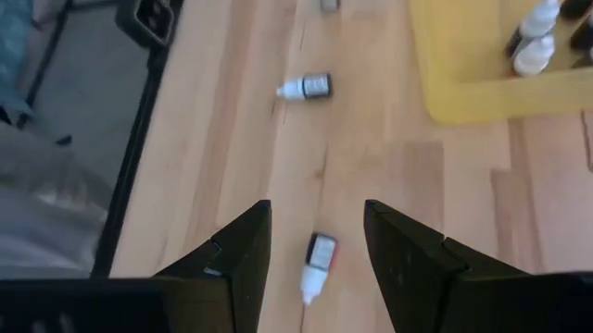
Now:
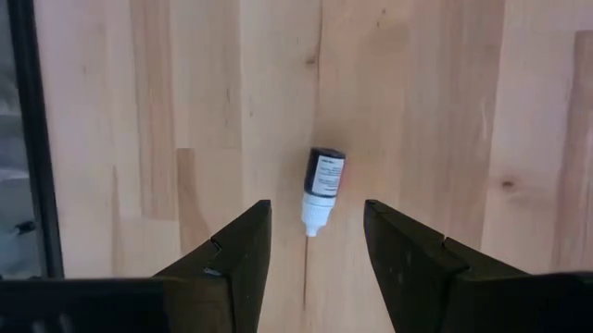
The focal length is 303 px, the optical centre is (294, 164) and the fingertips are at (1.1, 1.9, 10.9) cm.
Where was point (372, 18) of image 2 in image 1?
[360, 152]
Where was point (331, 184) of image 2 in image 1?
[325, 259]
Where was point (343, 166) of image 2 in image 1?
[334, 248]
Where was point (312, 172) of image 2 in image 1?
[311, 249]
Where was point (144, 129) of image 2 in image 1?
[195, 210]
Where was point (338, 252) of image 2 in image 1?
[328, 322]
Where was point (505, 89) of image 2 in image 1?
[449, 200]
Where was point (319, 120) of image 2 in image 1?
[320, 213]
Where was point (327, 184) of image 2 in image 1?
[322, 259]
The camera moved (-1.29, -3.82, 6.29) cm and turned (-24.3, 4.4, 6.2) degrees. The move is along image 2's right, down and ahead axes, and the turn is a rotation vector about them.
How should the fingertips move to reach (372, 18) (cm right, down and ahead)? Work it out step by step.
In image 1: (360, 152)
Lens distortion: small
Corrected for the turn = (360, 152) rotated by (24.3, -4.4, -6.2) degrees = (333, 7)
Parallax in x = 333 - 372 = -39 px
Pixels from centre = 333 - 294 = 39 px
Depth = (focal length × move right - pixels from centre × move ahead) / parallax = (303 × (-1.29) - 39 × 6.29) / (-39) = (-390.87 - 245.31) / (-39) = -636.18 / (-39) = 16.3 cm
Right of the camera = (x - centre x) × depth / focal length = (372 - 294) × 16.3 / 303 = 4.2 cm
Down from the camera = (y - centre y) × depth / focal length = (18 - 164) × 16.3 / 303 = -7.9 cm
Offset = (right, down, depth) - fingertips = (4.2, -7.9, 16.3) - (1.1, 1.9, 10.9) = (3.1, -9.8, 5.4) cm
Is that point where the fingertips would close? no
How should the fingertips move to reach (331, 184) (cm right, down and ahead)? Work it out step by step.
In image 1: (325, 259)
Lens distortion: small
Corrected for the turn = (325, 259) rotated by (24.3, -4.4, -6.2) degrees = (303, 125)
Parallax in y = 125 - 184 = -59 px
Pixels from centre = 125 - 164 = -39 px
Depth = (focal length × move down - pixels from centre × move ahead) / parallax = (303 × (-3.82) - (-39) × 6.29) / (-59) = (-1157.46 - (-245.31)) / (-59) = -912.15 / (-59) = 15.5 cm
Right of the camera = (x - centre x) × depth / focal length = (331 - 294) × 15.5 / 303 = 1.9 cm
Down from the camera = (y - centre y) × depth / focal length = (184 - 164) × 15.5 / 303 = 1.0 cm
Offset = (right, down, depth) - fingertips = (1.9, 1.0, 15.5) - (1.1, 1.9, 10.9) = (0.8, -0.9, 4.6) cm
Is that point where the fingertips would close? no
